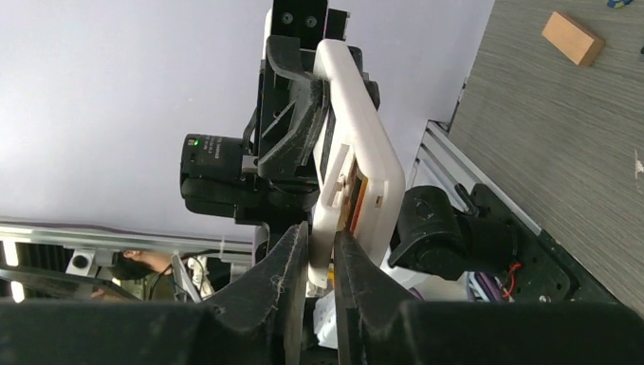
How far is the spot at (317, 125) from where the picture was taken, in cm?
20 centimetres

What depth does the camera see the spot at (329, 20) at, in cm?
31 centimetres

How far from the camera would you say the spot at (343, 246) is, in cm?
12 centimetres

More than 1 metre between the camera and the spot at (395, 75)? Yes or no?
No

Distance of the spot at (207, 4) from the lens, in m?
0.60 metres

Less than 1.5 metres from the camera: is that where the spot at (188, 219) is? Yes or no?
Yes

